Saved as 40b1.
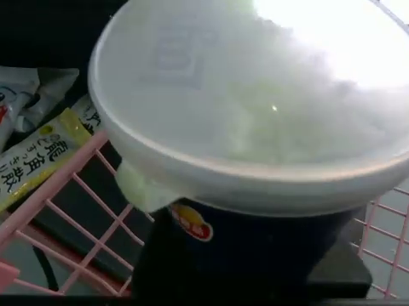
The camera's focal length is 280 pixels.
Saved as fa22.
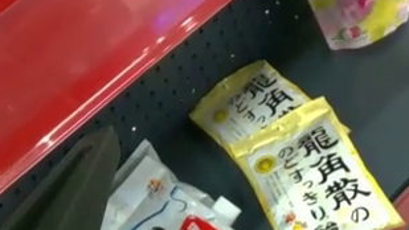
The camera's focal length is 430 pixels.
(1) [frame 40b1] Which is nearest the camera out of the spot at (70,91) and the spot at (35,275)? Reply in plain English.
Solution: The spot at (70,91), by the look of it.
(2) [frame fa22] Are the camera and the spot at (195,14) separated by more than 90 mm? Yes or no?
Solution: yes
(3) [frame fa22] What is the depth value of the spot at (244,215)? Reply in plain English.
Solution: Around 510 mm.
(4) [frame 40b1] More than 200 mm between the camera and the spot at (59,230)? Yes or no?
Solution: yes
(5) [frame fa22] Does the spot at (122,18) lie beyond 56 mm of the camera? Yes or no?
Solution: yes
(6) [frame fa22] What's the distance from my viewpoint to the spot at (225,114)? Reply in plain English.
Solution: That's 595 mm.
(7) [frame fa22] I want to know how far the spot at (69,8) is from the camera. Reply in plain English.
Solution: Close to 131 mm.
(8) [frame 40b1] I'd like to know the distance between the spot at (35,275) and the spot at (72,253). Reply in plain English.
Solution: Approximately 699 mm.
